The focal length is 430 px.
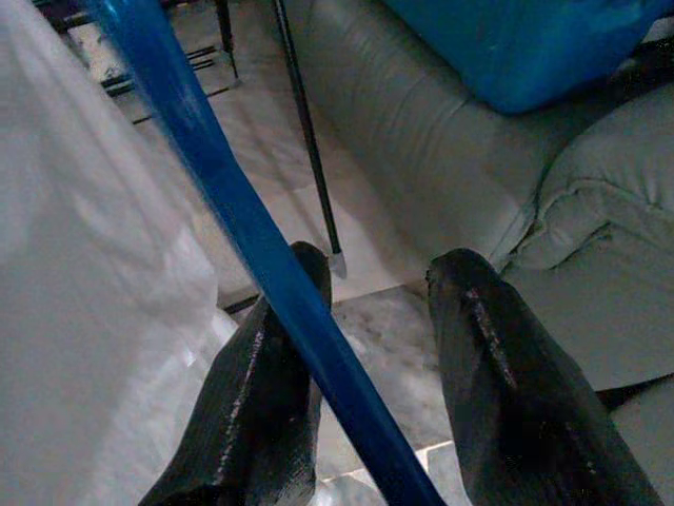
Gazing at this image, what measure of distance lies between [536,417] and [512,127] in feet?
1.511

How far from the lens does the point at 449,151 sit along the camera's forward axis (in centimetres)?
51.8

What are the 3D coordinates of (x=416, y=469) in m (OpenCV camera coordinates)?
(0.012, 0.034, 0.064)

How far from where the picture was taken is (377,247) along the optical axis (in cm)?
87.0

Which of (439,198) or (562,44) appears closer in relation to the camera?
(562,44)

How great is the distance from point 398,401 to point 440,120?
46.1cm

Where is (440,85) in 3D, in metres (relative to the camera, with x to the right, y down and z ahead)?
(0.123, -0.198, 0.519)

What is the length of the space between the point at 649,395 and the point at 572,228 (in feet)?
0.682

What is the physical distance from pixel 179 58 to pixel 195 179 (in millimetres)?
18

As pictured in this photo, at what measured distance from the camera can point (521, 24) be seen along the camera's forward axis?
39.2 centimetres

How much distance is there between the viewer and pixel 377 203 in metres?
0.916

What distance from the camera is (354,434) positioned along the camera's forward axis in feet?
0.208

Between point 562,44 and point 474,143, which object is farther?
point 474,143

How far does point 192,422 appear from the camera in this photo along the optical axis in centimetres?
6.0

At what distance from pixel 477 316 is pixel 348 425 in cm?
2.7

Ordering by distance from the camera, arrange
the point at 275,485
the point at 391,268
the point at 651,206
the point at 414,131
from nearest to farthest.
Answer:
1. the point at 275,485
2. the point at 651,206
3. the point at 414,131
4. the point at 391,268

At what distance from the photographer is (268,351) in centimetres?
6.5

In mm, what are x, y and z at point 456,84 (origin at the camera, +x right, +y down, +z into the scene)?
(139, -194, 505)

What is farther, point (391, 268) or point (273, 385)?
point (391, 268)

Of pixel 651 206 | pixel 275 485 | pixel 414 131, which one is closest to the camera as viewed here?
pixel 275 485

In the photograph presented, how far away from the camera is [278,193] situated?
930 millimetres

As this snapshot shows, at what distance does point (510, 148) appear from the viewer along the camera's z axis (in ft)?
1.494

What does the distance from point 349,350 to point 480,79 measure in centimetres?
47.1
